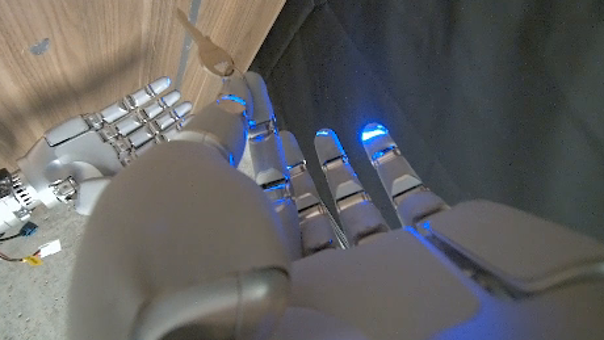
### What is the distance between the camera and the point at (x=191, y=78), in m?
0.594 meters

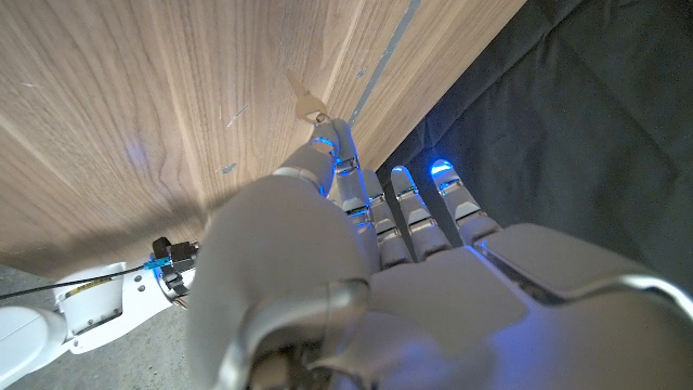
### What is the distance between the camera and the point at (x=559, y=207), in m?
0.460 meters

